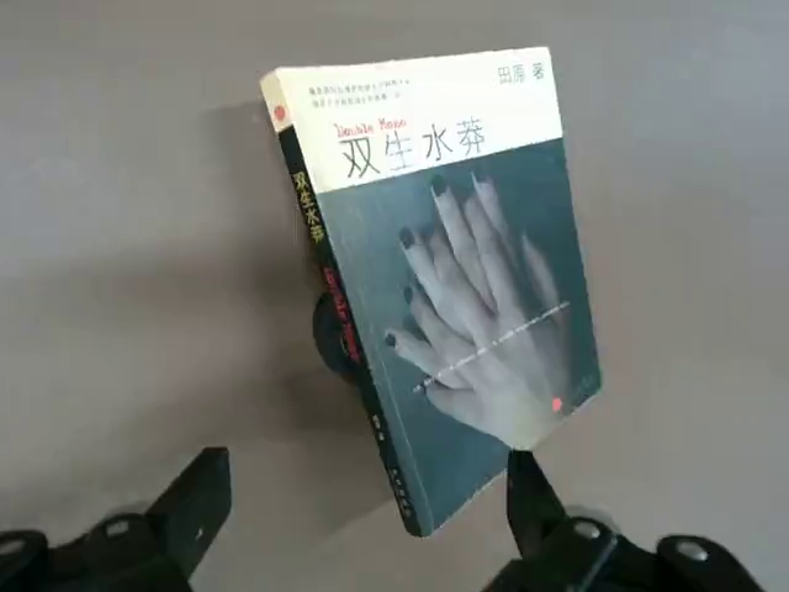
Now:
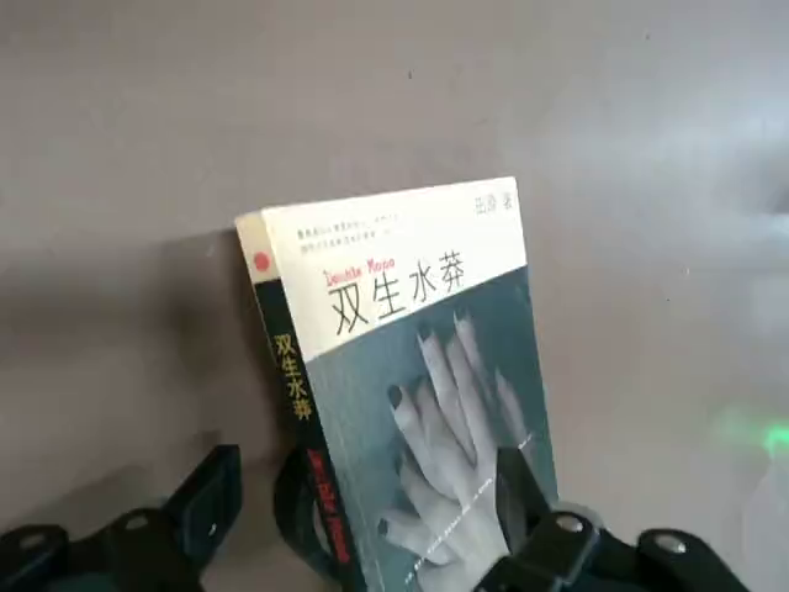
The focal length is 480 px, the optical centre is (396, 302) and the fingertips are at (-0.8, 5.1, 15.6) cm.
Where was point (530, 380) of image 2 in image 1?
[565, 251]
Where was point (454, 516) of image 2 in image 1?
[468, 353]
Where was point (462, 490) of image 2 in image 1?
[479, 333]
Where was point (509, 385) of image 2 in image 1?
[539, 254]
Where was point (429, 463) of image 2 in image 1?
[442, 301]
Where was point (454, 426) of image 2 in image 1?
[470, 275]
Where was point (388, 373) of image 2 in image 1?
[399, 217]
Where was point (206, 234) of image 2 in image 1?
[249, 103]
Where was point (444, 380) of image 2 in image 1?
[461, 234]
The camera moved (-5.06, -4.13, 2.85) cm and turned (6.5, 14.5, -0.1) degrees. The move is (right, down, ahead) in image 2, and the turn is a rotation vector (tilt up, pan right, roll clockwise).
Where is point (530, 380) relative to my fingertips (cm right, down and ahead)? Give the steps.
Same point in image 1: (565, 251)
Lens distortion: small
Without the rotation = (565, 251) rotated by (-6.5, -14.5, 0.1) degrees = (437, 307)
Parallax in x = 437 - 530 = -93 px
Pixels from centre = 437 - 396 = 41 px
Depth = (focal length × move right - pixels from centre × move ahead) / parallax = (480 × (-5.06) - 41 × 2.85) / (-93) = (-2428.8 - 116.85) / (-93) = -2545.65 / (-93) = 27.4 cm
Right of the camera = (x - centre x) × depth / focal length = (530 - 396) × 27.4 / 480 = 7.6 cm
Down from the camera = (y - centre y) × depth / focal length = (380 - 302) × 27.4 / 480 = 4.5 cm
From the fingertips = (right, down, depth) - fingertips = (7.6, 4.5, 27.4) - (-0.8, 5.1, 15.6) = (8.4, -0.6, 11.8) cm
Between the fingers? no
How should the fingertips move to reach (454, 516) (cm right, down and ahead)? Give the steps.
Same point in image 1: (468, 353)
Lens distortion: small
Without the rotation = (468, 353) rotated by (-6.5, -14.5, 0.1) degrees = (346, 409)
Parallax in x = 346 - 454 = -108 px
Pixels from centre = 346 - 396 = -50 px
Depth = (focal length × move right - pixels from centre × move ahead) / parallax = (480 × (-5.06) - (-50) × 2.85) / (-108) = (-2428.8 - (-142.5)) / (-108) = -2286.3 / (-108) = 21.2 cm
Right of the camera = (x - centre x) × depth / focal length = (454 - 396) × 21.2 / 480 = 2.6 cm
Down from the camera = (y - centre y) × depth / focal length = (516 - 302) × 21.2 / 480 = 9.5 cm
From the fingertips = (right, down, depth) - fingertips = (2.6, 9.5, 21.2) - (-0.8, 5.1, 15.6) = (3.4, 4.4, 5.6) cm
Between the fingers? no
